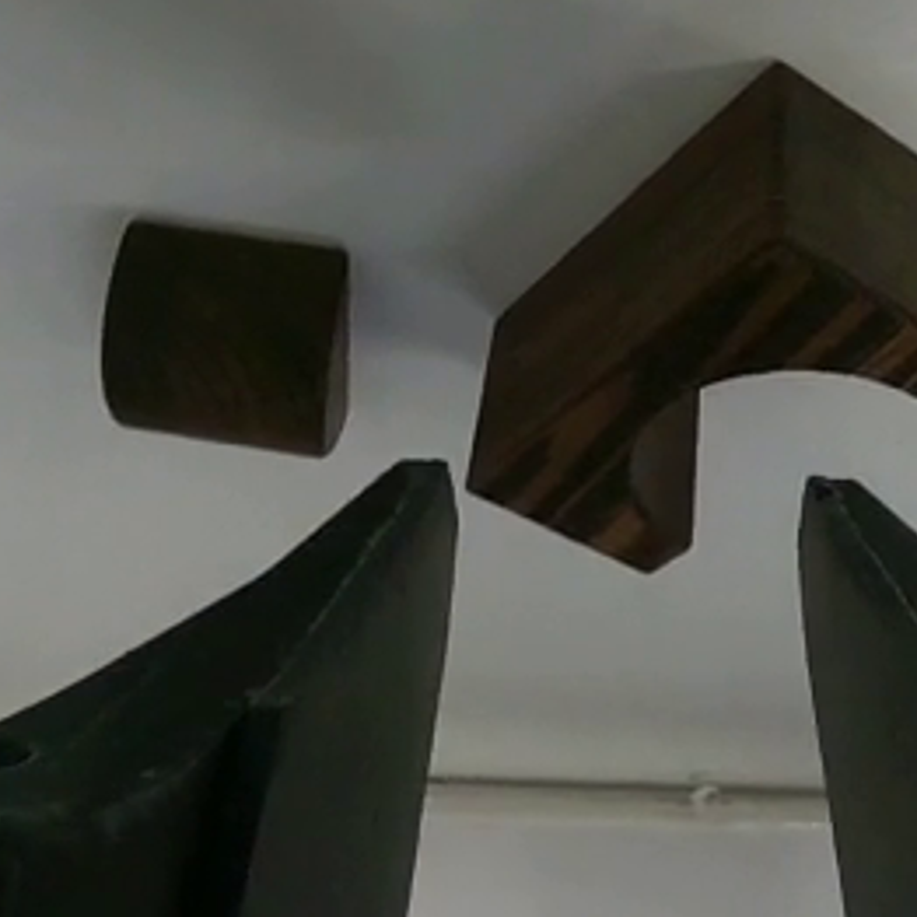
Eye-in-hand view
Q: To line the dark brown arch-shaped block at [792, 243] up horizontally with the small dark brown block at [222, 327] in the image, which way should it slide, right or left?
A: left
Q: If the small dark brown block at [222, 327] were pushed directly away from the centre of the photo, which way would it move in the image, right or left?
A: left
